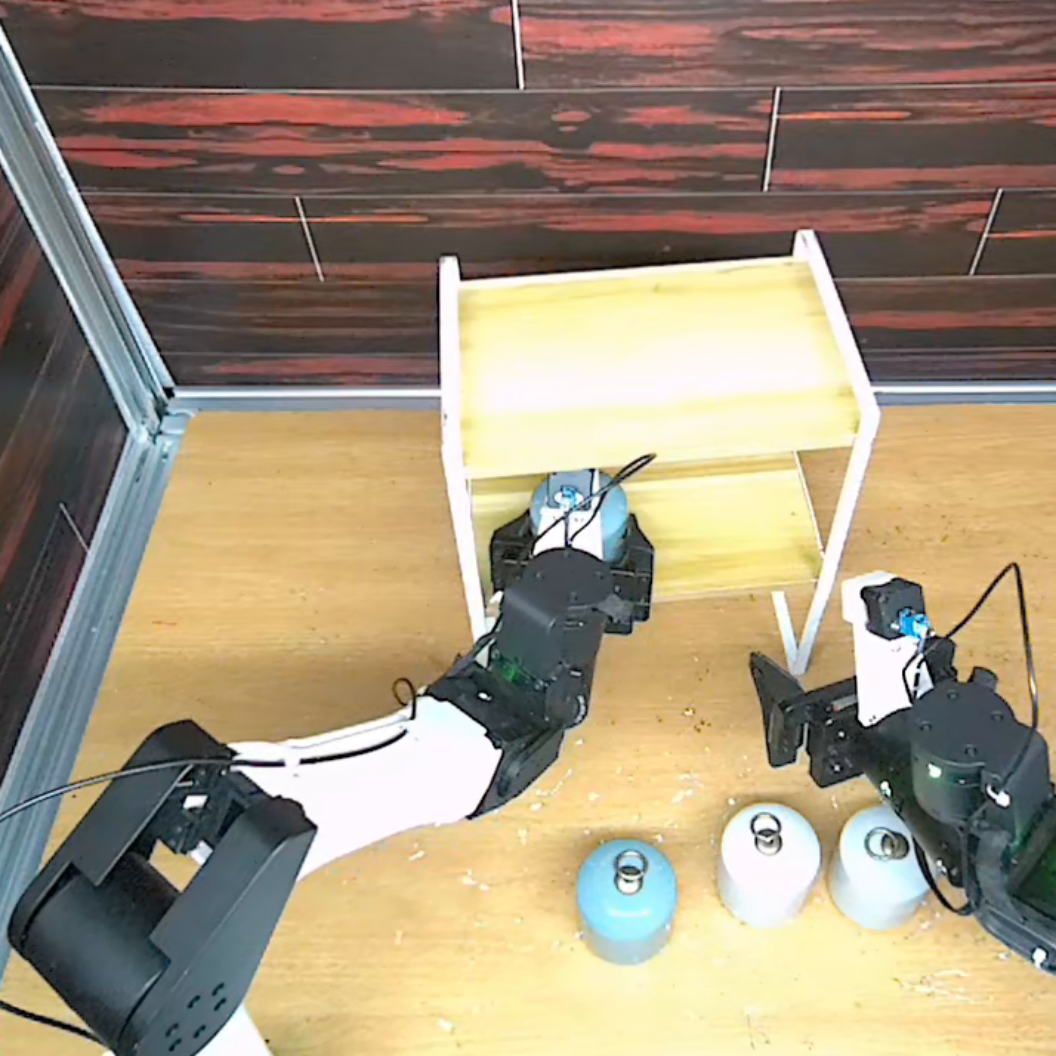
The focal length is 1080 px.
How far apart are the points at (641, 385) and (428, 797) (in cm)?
30.5
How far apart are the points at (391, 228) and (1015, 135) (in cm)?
59.7
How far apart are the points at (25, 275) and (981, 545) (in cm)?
97.2
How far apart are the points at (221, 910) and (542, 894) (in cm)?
46.4
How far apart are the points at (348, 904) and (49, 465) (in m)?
0.530
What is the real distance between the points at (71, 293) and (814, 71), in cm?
76.2
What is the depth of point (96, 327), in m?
1.152
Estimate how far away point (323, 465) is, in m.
1.184
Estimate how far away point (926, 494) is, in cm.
114.1
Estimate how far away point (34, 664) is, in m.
1.042
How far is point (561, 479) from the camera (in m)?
0.750
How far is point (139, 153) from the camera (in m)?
1.009
